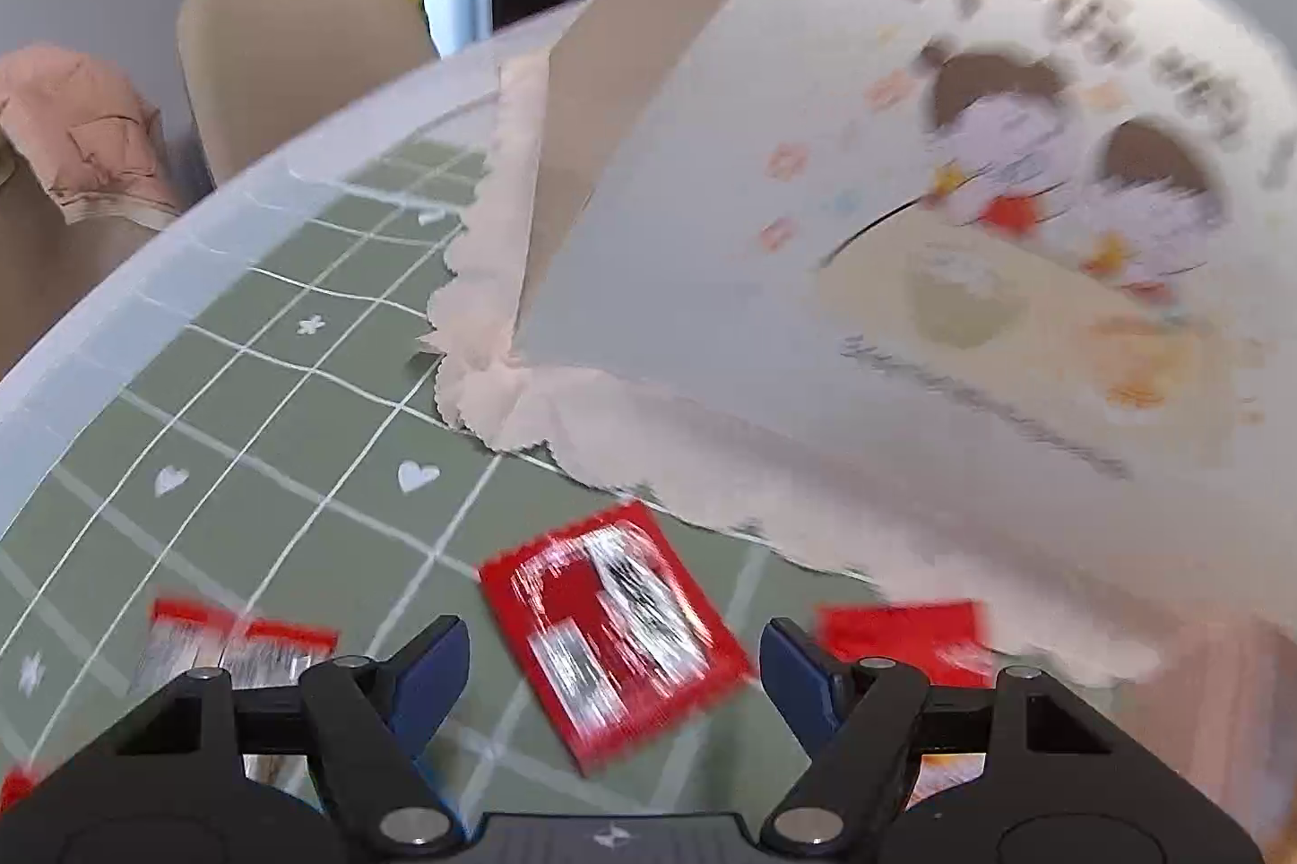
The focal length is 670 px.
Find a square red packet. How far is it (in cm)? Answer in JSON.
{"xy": [619, 638], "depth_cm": 18.0}
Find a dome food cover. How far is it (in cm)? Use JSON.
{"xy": [875, 226], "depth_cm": 19.0}
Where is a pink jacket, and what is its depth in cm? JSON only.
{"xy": [85, 133], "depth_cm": 58.2}
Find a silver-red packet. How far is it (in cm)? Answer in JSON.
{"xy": [238, 656], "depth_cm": 17.0}
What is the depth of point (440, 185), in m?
0.319
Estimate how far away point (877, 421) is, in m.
0.206
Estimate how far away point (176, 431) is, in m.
0.217
